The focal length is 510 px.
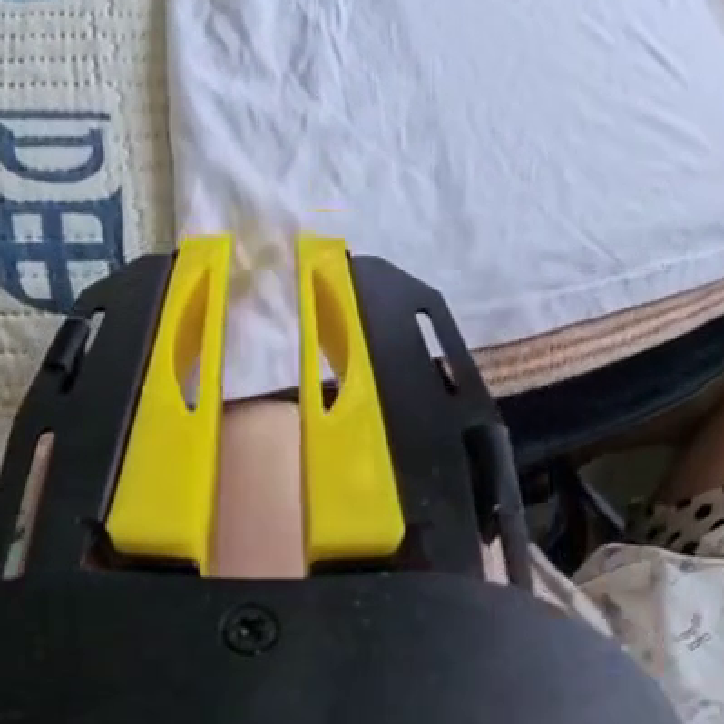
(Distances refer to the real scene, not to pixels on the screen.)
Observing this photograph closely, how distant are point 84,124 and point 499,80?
0.853 feet

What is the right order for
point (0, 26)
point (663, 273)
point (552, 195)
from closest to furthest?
1. point (0, 26)
2. point (552, 195)
3. point (663, 273)

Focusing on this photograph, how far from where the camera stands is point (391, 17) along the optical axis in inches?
10.52

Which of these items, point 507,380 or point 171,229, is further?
point 507,380

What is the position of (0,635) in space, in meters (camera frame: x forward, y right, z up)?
(0.047, -0.039, -0.035)

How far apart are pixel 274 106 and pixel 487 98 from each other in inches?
5.67

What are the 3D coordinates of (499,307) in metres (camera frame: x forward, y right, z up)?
(0.290, 0.079, 0.029)

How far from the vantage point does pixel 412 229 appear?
0.263 meters

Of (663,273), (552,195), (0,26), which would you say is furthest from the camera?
(663,273)

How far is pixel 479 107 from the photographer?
288 mm

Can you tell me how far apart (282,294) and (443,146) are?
13.3 centimetres

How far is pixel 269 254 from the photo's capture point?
0.759ft

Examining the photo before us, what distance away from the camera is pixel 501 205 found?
289 mm

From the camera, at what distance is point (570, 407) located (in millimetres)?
339

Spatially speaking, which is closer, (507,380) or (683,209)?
(507,380)

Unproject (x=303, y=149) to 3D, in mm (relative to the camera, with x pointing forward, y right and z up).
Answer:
(238, -27, 105)

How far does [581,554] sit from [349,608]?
0.706 m

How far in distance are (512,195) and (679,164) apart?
0.219m

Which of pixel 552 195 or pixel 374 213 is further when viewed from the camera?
pixel 552 195

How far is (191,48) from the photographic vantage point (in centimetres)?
21.6

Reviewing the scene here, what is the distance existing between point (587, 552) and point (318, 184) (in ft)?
2.085

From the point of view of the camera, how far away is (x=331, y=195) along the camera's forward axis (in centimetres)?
24.3

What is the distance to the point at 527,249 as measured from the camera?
29.6 centimetres
